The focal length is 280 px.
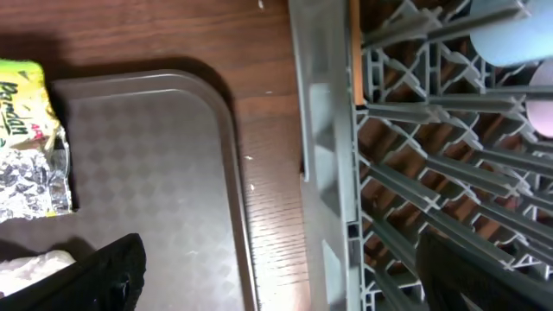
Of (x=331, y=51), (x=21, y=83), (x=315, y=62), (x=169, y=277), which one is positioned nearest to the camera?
(x=331, y=51)

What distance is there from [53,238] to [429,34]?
14.15 inches

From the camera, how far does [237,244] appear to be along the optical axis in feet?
0.859

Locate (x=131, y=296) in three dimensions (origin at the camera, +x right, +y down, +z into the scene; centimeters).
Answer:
(-4.5, 4.5, 8.8)

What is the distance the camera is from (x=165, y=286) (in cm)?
26.4

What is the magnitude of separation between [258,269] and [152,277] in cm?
10.0

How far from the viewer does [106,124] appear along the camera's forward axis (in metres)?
0.229

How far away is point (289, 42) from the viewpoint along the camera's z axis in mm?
232

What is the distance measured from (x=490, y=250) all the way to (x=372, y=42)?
0.169 meters

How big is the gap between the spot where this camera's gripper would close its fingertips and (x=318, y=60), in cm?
11.0

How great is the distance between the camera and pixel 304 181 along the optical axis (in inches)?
9.52

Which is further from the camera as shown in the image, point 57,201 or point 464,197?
point 464,197

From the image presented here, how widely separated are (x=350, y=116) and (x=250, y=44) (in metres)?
0.124

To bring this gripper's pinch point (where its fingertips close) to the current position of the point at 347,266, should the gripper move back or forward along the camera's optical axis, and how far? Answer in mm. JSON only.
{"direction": "forward", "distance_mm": 69}

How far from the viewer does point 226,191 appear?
25.1 cm

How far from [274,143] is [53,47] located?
189mm

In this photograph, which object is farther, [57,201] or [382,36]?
[57,201]

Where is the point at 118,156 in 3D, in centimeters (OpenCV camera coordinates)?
(-13.1, 0.2, 23.5)

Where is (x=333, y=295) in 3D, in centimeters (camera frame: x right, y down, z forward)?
(4.5, 10.6, 20.9)

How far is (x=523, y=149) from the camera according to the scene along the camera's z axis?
10.35 inches

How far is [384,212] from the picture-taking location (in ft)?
0.844

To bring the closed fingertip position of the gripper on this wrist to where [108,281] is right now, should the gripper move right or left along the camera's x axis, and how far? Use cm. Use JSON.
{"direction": "left", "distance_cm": 4.5}

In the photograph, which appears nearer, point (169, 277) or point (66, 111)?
point (66, 111)

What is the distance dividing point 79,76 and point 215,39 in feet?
0.367

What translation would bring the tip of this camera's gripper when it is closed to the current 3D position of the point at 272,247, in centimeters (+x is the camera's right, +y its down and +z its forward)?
(-0.1, 5.5, 17.4)

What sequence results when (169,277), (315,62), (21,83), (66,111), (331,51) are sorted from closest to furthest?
1. (331,51)
2. (315,62)
3. (21,83)
4. (66,111)
5. (169,277)

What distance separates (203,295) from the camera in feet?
0.886
